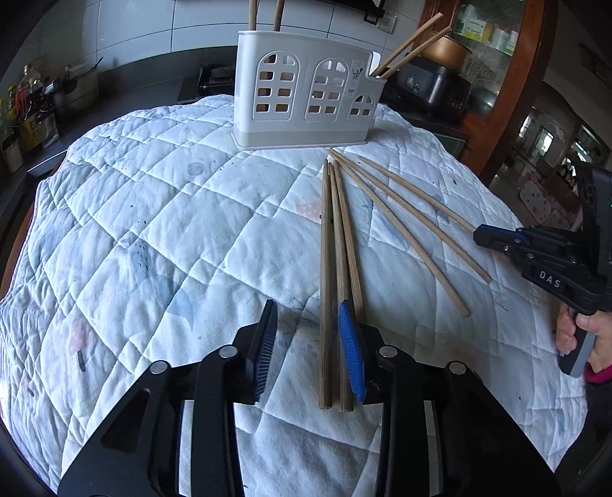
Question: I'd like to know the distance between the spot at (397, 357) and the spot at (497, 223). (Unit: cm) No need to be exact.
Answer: about 33 cm

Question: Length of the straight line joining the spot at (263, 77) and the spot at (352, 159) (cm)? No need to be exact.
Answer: about 15 cm

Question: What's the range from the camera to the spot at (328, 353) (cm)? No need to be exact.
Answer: about 12 cm

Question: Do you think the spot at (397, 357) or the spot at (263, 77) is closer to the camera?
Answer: the spot at (397, 357)

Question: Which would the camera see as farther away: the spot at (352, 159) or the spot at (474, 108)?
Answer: the spot at (474, 108)

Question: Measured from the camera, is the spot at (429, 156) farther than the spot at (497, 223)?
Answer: yes

